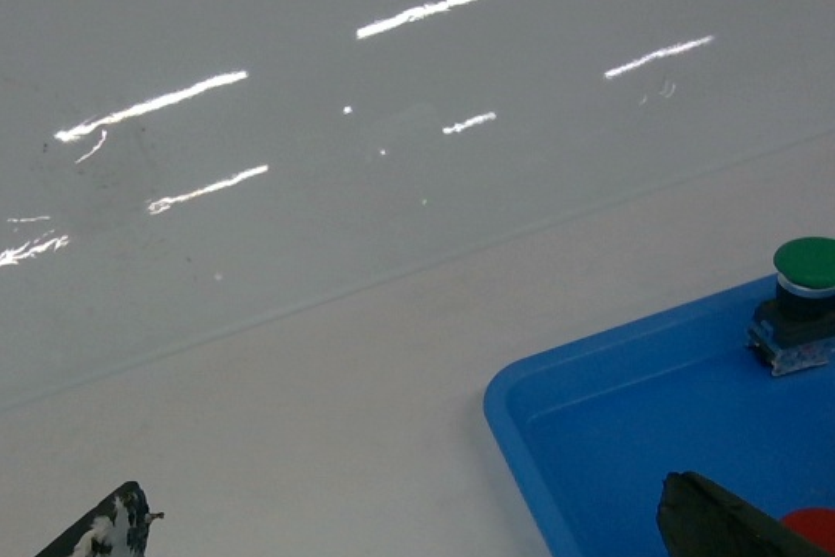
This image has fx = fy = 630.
For the fingers to line up with the green cap at (804, 259), the hand should shift 0.224 m right.
Looking down the gripper's axis, the fingertips are behind the green cap at (804, 259) by 0.227 m.
